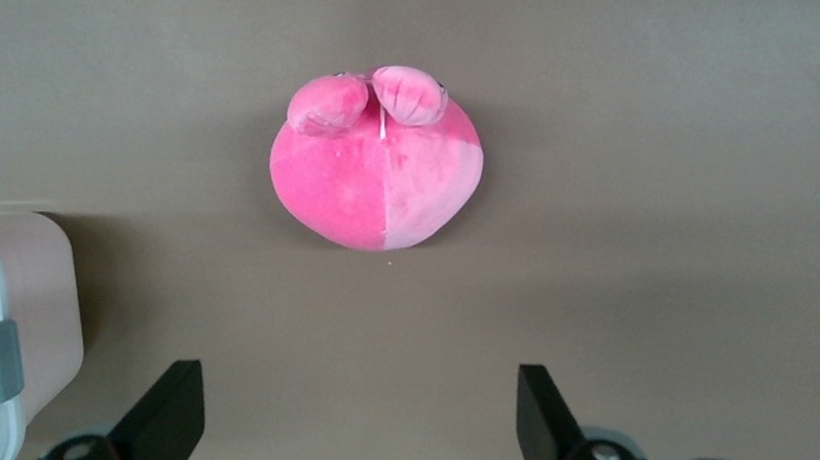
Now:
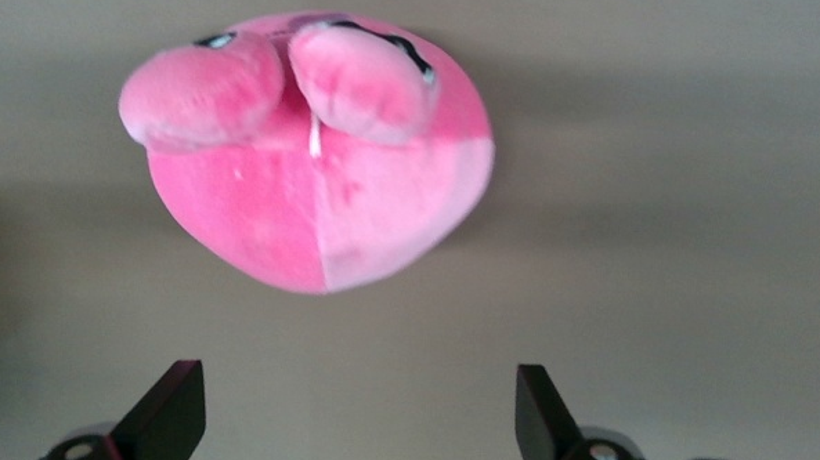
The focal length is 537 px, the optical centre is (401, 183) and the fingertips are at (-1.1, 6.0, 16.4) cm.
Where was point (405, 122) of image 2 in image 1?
[433, 107]
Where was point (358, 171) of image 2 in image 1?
[406, 148]
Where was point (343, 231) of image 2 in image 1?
[398, 185]
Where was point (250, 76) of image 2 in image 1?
[357, 87]
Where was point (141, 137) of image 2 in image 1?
[301, 119]
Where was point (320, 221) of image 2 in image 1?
[385, 176]
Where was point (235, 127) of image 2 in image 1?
[349, 113]
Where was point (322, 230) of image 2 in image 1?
[387, 182]
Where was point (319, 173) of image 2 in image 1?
[385, 147]
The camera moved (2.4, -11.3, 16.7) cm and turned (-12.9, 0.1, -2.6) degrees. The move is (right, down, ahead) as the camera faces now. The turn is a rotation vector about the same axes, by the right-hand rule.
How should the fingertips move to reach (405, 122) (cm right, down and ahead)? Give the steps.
In image 1: (433, 107)
Lens distortion: small
Without the rotation = (433, 107) rotated by (12.9, -0.1, 2.6) degrees = (440, -21)
Parallax in y = -21 - 122 = -143 px
Pixels from centre = -21 - 183 = -204 px
Depth = (focal length × move down - pixels from centre × move ahead) / parallax = (537 × (-11.3) - (-204) × 16.7) / (-143) = (-6068.1 - (-3406.8)) / (-143) = -2661.3 / (-143) = 18.6 cm
Right of the camera = (x - centre x) × depth / focal length = (405 - 401) × 18.6 / 537 = 0.1 cm
Down from the camera = (y - centre y) × depth / focal length = (122 - 183) × 18.6 / 537 = -2.1 cm
Offset = (right, down, depth) - fingertips = (0.1, -2.1, 18.6) - (-1.1, 6.0, 16.4) = (1.2, -8.1, 2.2) cm
Between the fingers? no
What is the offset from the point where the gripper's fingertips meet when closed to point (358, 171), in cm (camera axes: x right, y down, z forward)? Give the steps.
In image 1: (406, 148)
Lens distortion: small
Without the rotation = (406, 148) rotated by (12.9, -0.1, 2.6) degrees = (410, 23)
Parallax in y = 23 - 171 = -148 px
Pixels from centre = 23 - 183 = -160 px
Depth = (focal length × move down - pixels from centre × move ahead) / parallax = (537 × (-11.3) - (-160) × 16.7) / (-148) = (-6068.1 - (-2672)) / (-148) = -3396.1 / (-148) = 22.9 cm
Right of the camera = (x - centre x) × depth / focal length = (358 - 401) × 22.9 / 537 = -1.8 cm
Down from the camera = (y - centre y) × depth / focal length = (171 - 183) × 22.9 / 537 = -0.5 cm
Offset = (right, down, depth) - fingertips = (-1.8, -0.5, 22.9) - (-1.1, 6.0, 16.4) = (-0.7, -6.5, 6.5) cm
Between the fingers? no
